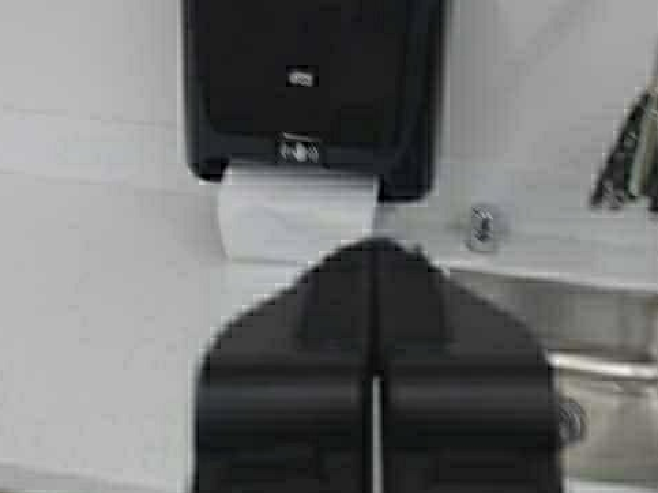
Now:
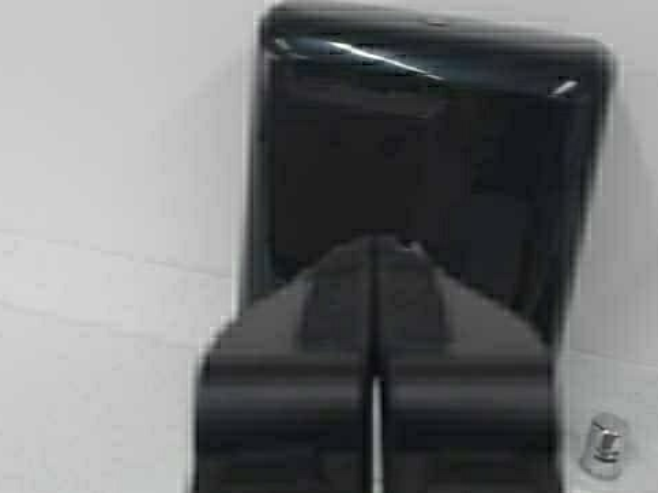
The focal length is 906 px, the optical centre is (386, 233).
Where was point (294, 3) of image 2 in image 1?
out of view
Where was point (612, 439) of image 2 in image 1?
[488, 221]
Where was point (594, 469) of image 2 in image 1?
[477, 246]
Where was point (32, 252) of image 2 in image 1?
[8, 120]
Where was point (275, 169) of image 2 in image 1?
[203, 20]
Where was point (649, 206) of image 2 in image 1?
[502, 35]
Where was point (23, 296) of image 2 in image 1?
[5, 158]
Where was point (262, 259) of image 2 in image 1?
[200, 94]
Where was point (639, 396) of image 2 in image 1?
[509, 190]
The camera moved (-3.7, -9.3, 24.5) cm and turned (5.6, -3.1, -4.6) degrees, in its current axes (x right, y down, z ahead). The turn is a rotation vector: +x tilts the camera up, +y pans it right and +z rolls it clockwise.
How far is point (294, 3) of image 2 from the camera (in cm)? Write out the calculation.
Match in image 1: out of view, so can't triangulate
Estimated depth ≈ 79.7 cm
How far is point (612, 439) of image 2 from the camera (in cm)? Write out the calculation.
Match in image 1: (488, 221)
Lens distortion: small
With the camera's turn undone = (488, 221) rotated by (-5.6, 3.1, 4.6) degrees = (536, 320)
Parallax in y = 320 - 439 = -119 px
Pixels from centre = 320 - 233 = 87 px
Depth = (focal length * move down - pixels from centre * move ahead) / parallax = (906 * (-9.3) - 87 * 24.5) / (-119) = (-8425.8 - 2131.5) / (-119) = -10557.3 / (-119) = 88.7 cm
